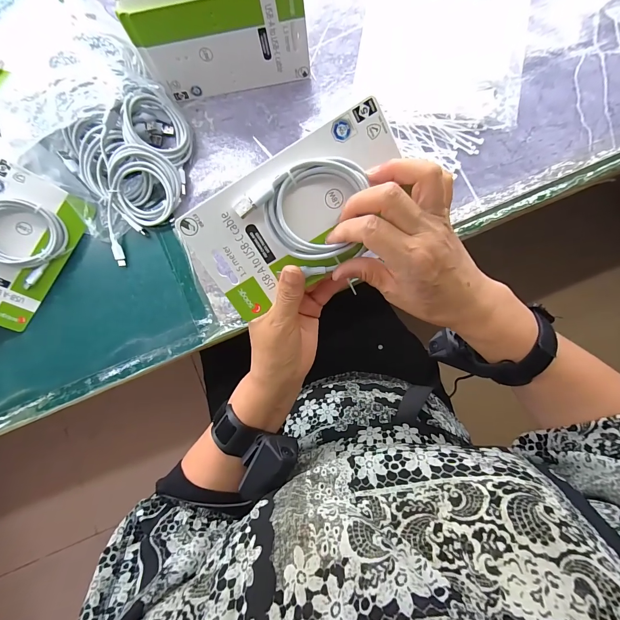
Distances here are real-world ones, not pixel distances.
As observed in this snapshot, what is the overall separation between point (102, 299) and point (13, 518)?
156.3 cm

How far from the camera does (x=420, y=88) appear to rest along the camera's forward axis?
0.389 metres

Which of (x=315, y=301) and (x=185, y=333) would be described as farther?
(x=185, y=333)

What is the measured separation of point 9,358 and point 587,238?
1.805 meters

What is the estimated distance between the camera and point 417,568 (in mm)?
175

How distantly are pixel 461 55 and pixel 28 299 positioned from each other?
609 mm

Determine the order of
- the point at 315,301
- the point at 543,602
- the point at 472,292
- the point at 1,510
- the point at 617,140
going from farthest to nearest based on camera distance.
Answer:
1. the point at 1,510
2. the point at 617,140
3. the point at 315,301
4. the point at 472,292
5. the point at 543,602

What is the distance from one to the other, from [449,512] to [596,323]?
162.0 cm

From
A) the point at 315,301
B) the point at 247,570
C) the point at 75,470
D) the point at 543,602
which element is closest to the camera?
the point at 543,602

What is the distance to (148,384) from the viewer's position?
1.794 meters

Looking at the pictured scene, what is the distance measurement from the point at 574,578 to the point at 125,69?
0.590 m

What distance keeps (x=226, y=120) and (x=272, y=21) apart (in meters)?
0.116

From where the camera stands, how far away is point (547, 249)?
1492mm

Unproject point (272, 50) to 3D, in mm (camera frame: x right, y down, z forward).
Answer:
(-44, -302, 375)

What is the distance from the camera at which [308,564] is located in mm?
191

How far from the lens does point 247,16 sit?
34.1 cm

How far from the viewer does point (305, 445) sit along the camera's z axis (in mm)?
370

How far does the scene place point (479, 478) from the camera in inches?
8.54

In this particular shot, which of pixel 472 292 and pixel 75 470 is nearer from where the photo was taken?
pixel 472 292

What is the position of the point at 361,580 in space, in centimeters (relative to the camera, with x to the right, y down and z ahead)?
(2.8, 14.8, 17.6)

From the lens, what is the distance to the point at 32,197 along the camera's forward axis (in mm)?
376

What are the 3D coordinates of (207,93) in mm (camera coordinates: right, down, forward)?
(-133, -281, 416)

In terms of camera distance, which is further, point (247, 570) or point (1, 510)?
point (1, 510)
